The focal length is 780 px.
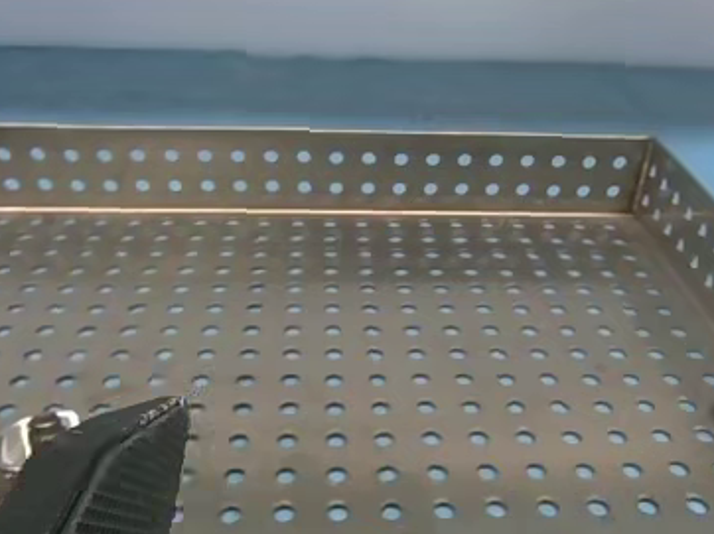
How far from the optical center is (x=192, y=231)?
0.36m

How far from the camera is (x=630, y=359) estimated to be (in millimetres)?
287

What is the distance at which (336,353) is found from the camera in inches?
11.25

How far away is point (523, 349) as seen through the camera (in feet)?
0.95

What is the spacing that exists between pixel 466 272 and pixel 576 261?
0.05 meters

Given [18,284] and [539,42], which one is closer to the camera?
[18,284]

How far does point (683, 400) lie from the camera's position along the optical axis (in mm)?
269

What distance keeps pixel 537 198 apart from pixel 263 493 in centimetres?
22.5

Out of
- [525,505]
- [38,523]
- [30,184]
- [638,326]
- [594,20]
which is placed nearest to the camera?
[38,523]

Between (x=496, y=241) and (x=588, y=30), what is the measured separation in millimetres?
287

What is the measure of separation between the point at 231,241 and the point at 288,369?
9.9 centimetres

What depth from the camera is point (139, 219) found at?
1.207 ft

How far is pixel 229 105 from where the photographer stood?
0.51 metres

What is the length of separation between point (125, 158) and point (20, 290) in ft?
0.28

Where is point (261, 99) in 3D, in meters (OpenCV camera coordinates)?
(-0.062, -0.108, 0.521)

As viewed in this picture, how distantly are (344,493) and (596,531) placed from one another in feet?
0.24

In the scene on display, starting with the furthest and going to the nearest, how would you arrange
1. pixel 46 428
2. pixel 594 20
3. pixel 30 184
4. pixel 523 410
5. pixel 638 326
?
pixel 594 20 > pixel 30 184 > pixel 638 326 > pixel 523 410 > pixel 46 428

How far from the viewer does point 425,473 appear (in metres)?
0.23

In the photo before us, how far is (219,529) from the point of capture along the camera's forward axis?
0.688 feet

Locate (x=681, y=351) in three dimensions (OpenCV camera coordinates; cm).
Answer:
(12.3, 3.2, 29.3)

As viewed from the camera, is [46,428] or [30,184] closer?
[46,428]

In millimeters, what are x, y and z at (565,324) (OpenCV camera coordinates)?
(82, 23, 305)

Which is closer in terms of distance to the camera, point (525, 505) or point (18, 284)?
point (525, 505)
